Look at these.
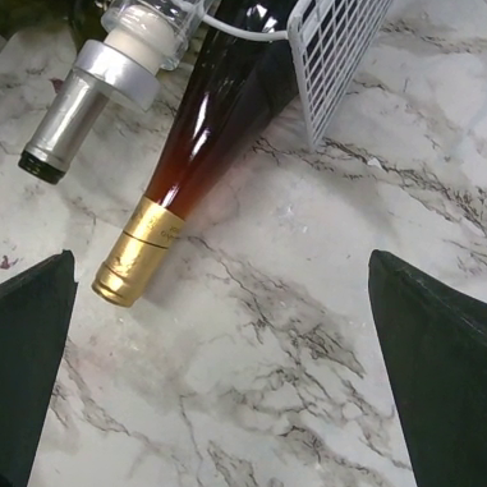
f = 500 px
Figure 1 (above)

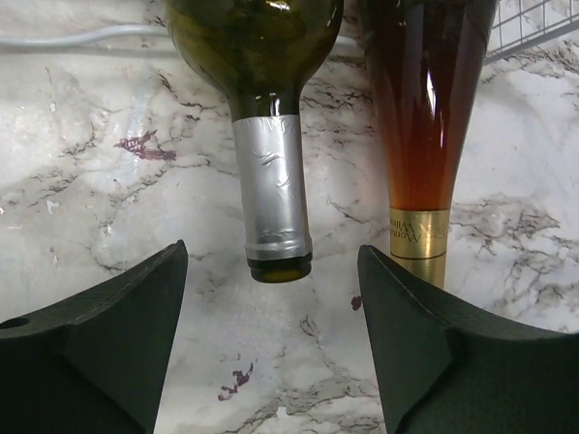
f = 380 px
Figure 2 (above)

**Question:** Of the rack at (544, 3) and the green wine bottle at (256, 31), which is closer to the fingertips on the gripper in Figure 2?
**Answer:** the green wine bottle

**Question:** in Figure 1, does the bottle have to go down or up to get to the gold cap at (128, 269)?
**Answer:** down

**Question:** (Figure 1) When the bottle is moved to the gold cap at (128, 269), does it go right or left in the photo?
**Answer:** left

